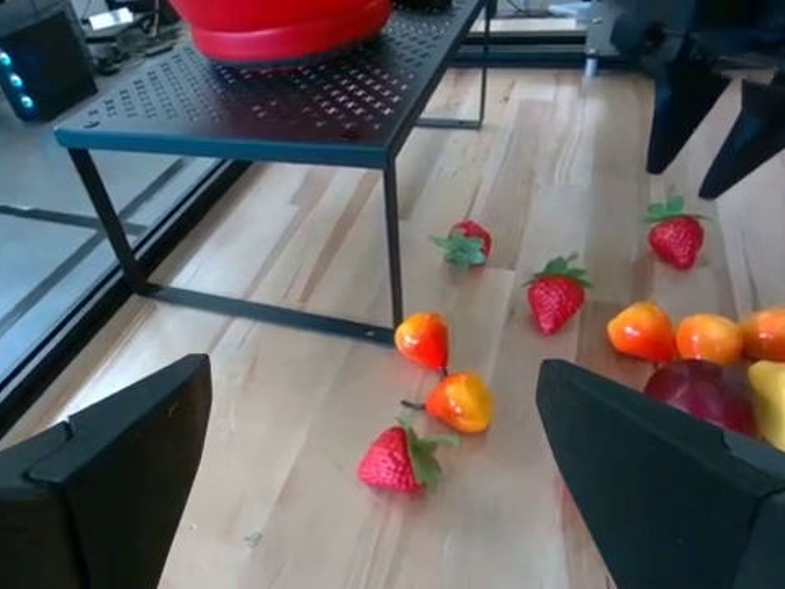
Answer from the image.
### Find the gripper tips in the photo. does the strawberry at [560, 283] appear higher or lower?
Higher.

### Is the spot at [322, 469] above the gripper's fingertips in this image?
Nope.

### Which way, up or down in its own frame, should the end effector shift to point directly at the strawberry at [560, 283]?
Down.

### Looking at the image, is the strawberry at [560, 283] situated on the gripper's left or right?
Right.

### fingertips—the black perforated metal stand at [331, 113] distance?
Approx. 216 millimetres.

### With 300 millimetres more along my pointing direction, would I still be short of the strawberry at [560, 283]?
Nope.

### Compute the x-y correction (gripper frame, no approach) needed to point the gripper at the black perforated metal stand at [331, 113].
Left 11 millimetres / up 52 millimetres.

